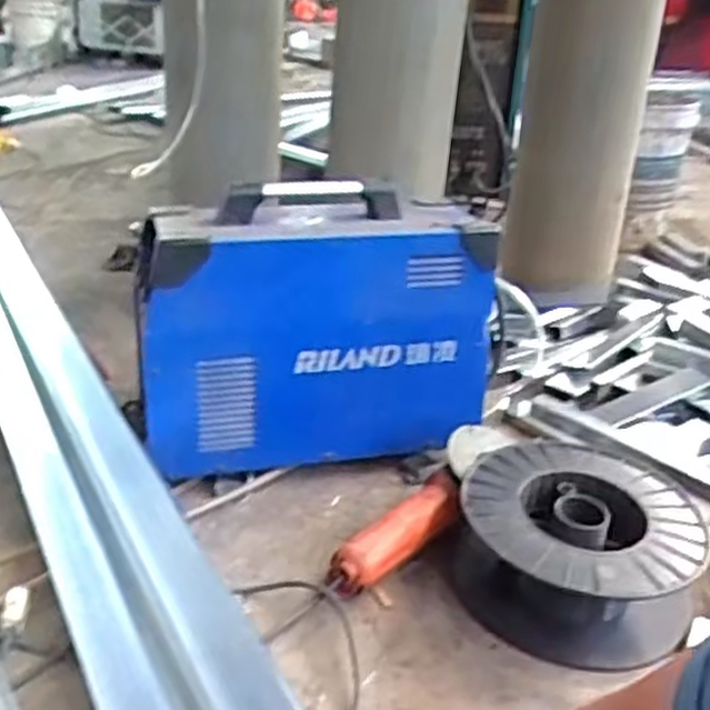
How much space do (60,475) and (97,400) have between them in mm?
132

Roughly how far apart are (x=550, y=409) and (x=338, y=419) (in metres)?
0.347

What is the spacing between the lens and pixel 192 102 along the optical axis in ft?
5.752

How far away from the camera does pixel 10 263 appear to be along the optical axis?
1.585 meters

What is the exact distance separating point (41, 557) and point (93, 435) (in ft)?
0.577

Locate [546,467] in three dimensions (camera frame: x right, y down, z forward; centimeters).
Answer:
(23.2, 13.6, 103.9)

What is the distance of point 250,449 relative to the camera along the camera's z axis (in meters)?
1.108

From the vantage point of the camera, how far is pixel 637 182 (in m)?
2.212

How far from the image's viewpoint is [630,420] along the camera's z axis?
131.8cm

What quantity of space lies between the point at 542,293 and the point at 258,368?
0.822 metres

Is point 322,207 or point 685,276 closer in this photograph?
point 322,207

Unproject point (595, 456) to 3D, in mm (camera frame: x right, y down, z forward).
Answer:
(300, 126, 1073)

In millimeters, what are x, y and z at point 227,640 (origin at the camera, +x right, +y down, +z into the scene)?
(-116, 257, 765)

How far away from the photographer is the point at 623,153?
2.236 m

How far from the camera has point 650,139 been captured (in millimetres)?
2157

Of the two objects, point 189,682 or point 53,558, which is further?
point 53,558

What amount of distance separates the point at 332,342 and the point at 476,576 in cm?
33.5

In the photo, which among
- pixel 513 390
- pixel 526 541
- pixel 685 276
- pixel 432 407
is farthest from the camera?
pixel 685 276

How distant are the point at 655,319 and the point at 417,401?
68.5 centimetres

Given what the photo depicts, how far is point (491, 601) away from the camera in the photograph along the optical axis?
97.2cm

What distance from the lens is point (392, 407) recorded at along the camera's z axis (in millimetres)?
1163

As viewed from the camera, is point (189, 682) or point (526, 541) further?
point (526, 541)

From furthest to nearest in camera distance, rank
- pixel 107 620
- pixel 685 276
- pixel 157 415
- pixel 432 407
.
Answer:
pixel 685 276 > pixel 432 407 > pixel 157 415 > pixel 107 620
